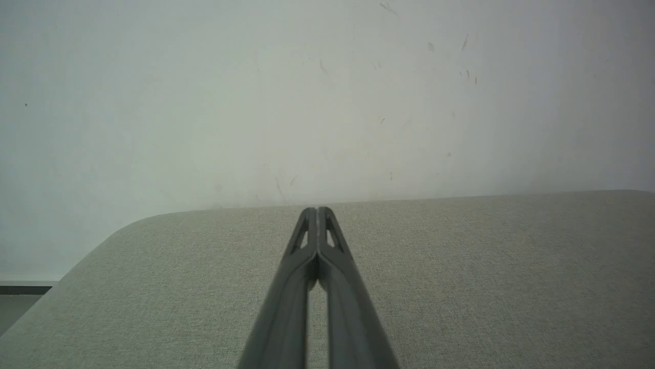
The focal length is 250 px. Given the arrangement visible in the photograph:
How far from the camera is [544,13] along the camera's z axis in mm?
418

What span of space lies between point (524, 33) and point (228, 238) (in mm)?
618

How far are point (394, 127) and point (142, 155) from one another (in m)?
0.557

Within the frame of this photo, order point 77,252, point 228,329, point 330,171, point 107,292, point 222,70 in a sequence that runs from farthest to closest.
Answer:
point 77,252, point 330,171, point 222,70, point 107,292, point 228,329

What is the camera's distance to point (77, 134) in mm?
526

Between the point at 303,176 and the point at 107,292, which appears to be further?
the point at 303,176

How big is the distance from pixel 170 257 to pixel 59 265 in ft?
2.190

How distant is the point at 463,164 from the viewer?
55.5 cm

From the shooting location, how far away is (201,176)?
0.575 metres

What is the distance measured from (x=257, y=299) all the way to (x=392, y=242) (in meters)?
0.182

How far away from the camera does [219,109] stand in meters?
0.510

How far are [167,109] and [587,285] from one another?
69.9 centimetres

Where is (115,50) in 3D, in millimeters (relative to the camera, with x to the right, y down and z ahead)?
(-400, -242, 458)

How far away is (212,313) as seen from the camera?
26.4 centimetres

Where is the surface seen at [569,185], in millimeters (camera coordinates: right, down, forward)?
(576, 18, 571)

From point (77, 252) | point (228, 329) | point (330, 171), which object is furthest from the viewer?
point (77, 252)

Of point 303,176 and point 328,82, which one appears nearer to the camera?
point 328,82

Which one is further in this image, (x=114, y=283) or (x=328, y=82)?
(x=328, y=82)

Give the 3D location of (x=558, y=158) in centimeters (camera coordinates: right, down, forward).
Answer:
(52.0, -4.4, 54.3)

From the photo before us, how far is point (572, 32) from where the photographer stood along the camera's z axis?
0.429 meters

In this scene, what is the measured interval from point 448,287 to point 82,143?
29.50 inches

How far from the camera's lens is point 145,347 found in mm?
240

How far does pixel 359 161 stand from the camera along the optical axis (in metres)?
0.557
